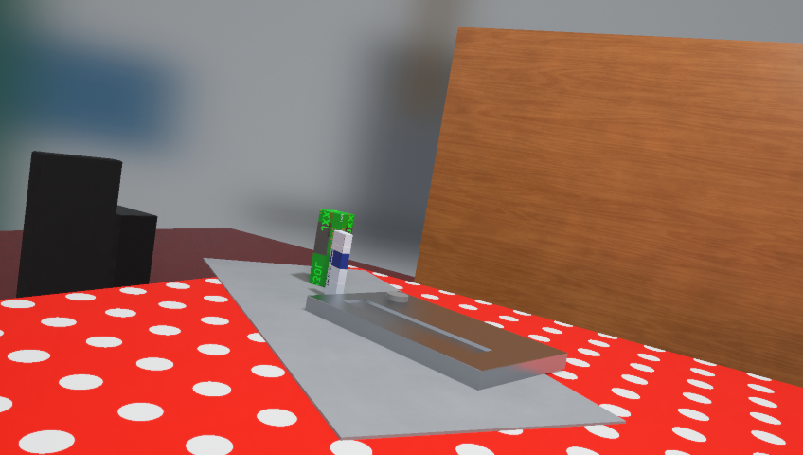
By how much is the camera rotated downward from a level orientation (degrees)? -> 6°
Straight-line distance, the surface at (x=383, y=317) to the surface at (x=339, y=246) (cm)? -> 11.1 cm
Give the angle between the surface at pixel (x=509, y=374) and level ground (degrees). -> 90°
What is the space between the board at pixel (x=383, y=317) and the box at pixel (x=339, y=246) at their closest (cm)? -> 1.8 cm
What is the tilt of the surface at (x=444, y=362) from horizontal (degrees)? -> 90°
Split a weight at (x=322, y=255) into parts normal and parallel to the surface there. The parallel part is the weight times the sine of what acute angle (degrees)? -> 90°
